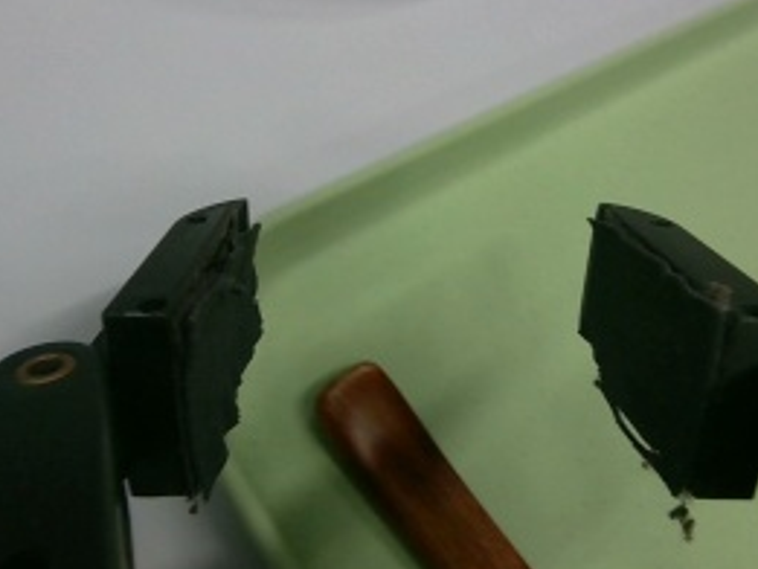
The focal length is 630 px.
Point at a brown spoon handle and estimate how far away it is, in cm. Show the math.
Position in the image: (416, 477)
Opposite edges: (382, 514), (448, 466)
Span in the image = √((448 − 382)² + (514 − 466)²) = 82 px
Actual span ≈ 1.4 cm
Distance = focal length × actual span / span in the image = 630 × 1.4 / 82 = 10.8 cm
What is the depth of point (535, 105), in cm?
16.3
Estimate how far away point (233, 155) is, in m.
0.151
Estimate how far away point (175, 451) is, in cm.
7.2
